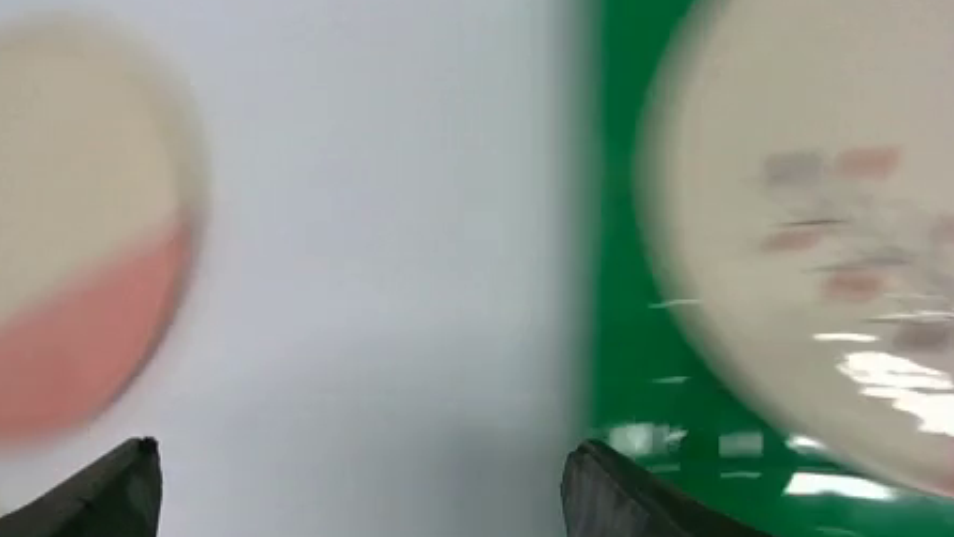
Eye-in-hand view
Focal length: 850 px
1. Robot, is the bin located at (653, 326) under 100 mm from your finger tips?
Nope.
